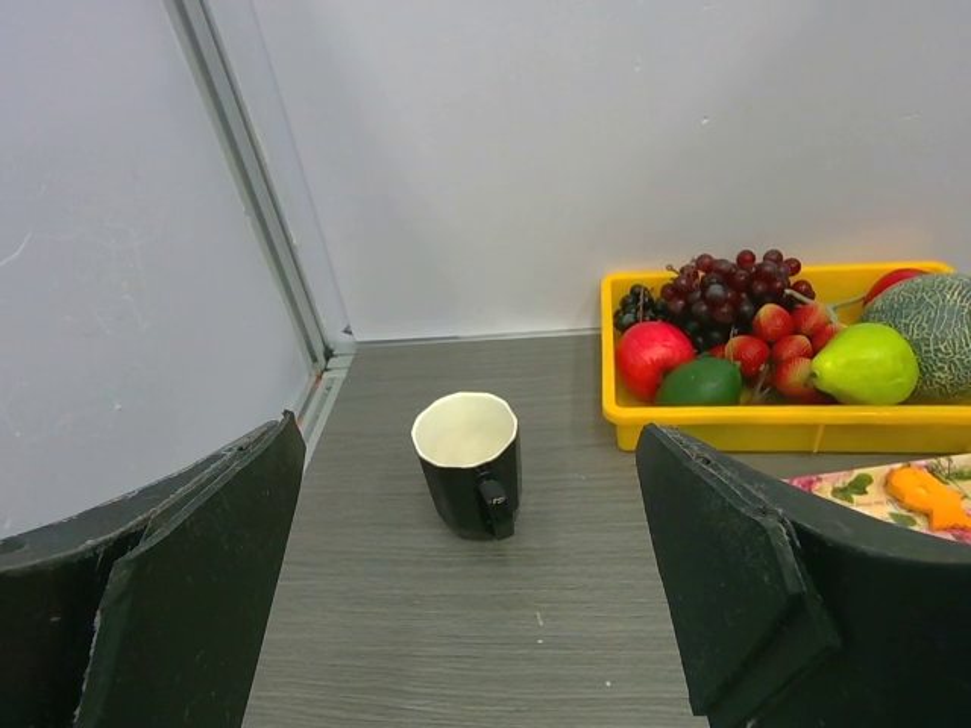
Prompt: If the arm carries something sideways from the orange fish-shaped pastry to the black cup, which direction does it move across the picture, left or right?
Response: left

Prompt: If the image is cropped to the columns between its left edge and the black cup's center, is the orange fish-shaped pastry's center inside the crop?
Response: no

